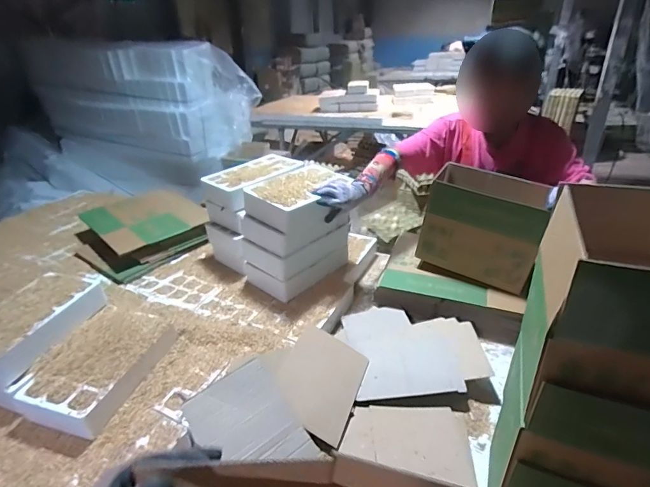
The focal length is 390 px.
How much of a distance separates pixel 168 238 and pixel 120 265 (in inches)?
6.88

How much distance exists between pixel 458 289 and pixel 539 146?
1.749 feet

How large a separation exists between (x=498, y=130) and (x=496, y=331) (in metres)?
0.595

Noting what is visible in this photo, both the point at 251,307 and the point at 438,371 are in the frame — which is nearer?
the point at 438,371

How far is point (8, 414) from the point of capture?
0.792 metres

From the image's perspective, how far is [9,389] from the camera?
0.769 meters

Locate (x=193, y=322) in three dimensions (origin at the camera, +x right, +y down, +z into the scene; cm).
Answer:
(-35.0, 21.1, 103.4)

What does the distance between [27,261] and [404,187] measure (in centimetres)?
181.9

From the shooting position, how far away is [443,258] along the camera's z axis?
1.155 meters

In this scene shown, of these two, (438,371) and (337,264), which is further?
(337,264)

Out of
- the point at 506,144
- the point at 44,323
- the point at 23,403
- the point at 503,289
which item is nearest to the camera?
the point at 23,403

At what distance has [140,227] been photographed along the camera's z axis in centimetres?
130.9

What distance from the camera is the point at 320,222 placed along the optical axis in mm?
1099

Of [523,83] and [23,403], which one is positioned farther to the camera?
[523,83]

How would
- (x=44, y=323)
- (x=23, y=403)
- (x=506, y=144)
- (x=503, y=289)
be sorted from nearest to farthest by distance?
(x=23, y=403), (x=44, y=323), (x=503, y=289), (x=506, y=144)

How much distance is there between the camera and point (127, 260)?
48.33 inches

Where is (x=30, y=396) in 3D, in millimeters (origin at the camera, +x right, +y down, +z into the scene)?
(-570, 297, 745)

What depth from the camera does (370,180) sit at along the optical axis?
114.8cm

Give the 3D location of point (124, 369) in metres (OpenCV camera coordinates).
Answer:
(-0.426, 0.267, 0.819)

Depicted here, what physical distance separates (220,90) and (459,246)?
216.2cm

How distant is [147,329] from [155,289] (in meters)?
0.299

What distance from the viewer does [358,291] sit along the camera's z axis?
1.249 meters

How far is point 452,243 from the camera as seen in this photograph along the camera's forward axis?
113.6cm
